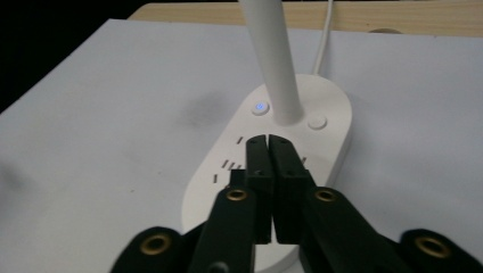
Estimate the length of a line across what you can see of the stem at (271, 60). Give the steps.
True span ~ 2.1 cm
Edge pixels: (259, 64), (291, 54)
Apparent span = sqrt((291 - 259)**2 + (64 - 54)**2) = 34 px
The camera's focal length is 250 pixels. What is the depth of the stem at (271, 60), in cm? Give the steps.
Distance from the camera = focal length * true span / apparent span = 250 * 2.1 / 34 = 15.4 cm
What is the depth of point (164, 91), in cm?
33.1
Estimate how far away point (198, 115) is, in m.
0.285
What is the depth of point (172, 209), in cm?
22.7
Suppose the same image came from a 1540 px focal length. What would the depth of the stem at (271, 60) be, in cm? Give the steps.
Distance from the camera = focal length * true span / apparent span = 1540 * 2.1 / 34 = 95.1 cm
